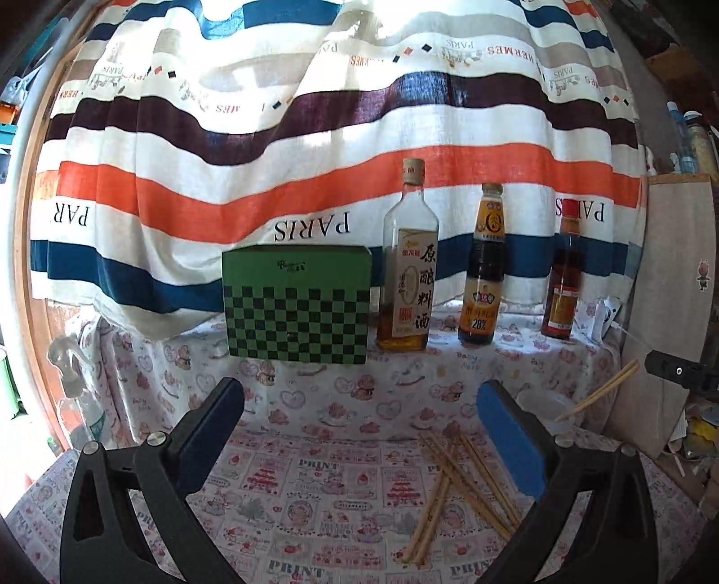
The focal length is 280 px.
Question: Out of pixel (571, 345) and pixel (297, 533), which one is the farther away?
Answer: pixel (571, 345)

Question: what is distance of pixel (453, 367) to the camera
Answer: 35.8 cm

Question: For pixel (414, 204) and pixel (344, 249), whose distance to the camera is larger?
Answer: pixel (344, 249)

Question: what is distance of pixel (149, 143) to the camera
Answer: 25.9 cm

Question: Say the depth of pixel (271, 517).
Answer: 22.6 cm

